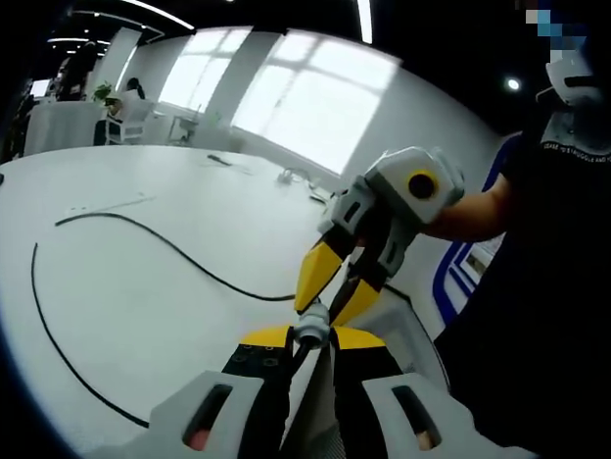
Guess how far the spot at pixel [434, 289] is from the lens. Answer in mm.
About 1926 mm

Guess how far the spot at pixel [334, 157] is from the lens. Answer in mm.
About 2429 mm

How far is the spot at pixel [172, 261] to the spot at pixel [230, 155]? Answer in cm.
About 136.6 cm

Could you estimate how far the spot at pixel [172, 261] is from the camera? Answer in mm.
About 344 mm

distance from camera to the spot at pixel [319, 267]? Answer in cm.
About 14.1 cm

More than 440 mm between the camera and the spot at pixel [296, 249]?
Yep

